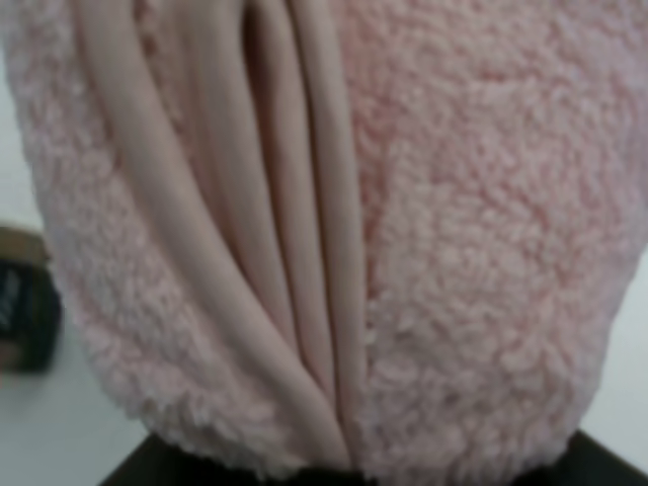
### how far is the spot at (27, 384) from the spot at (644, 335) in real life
31.0 cm

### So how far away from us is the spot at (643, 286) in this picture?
31.7 cm

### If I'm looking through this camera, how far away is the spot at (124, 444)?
30.7 cm

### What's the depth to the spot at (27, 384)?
31.4 cm

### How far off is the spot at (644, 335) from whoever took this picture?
31.0 cm

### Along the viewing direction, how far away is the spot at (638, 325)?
31.2 cm

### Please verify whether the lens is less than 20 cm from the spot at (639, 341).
no

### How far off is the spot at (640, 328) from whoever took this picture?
31.1 cm

